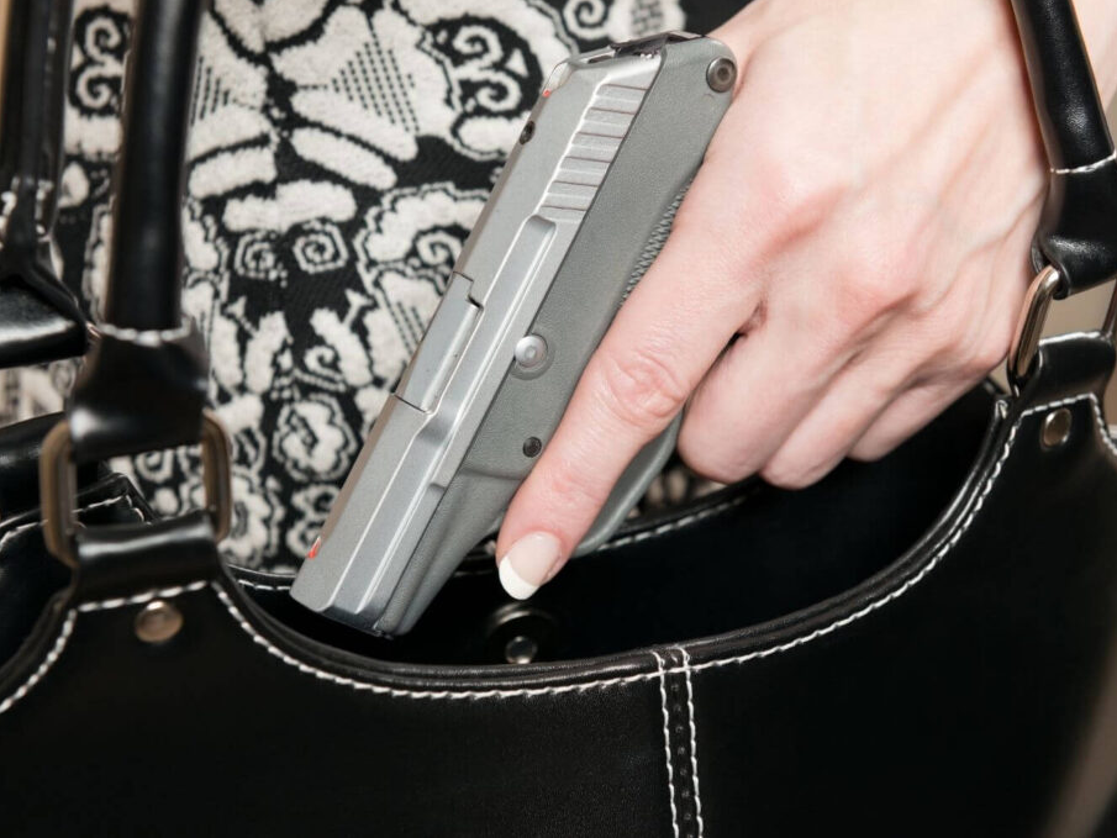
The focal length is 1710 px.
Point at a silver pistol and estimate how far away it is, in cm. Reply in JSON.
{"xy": [521, 326], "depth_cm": 32.8}
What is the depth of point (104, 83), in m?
0.367
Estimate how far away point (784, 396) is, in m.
0.350
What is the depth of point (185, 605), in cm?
28.3
